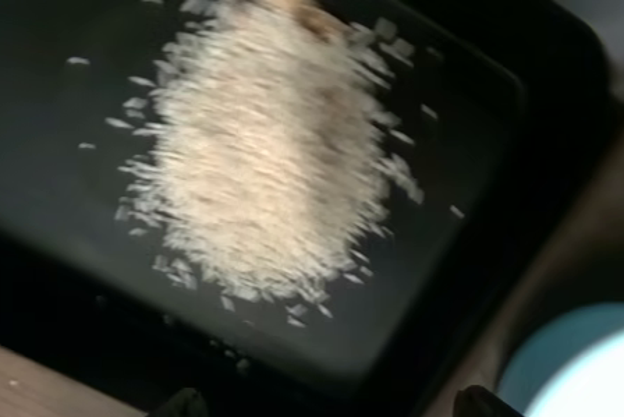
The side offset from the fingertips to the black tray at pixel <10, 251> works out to 5.3 inches to the left.
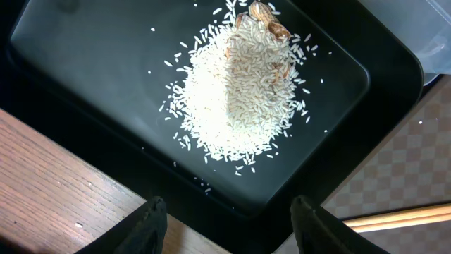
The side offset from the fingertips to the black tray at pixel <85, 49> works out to 4.3 inches to the left.
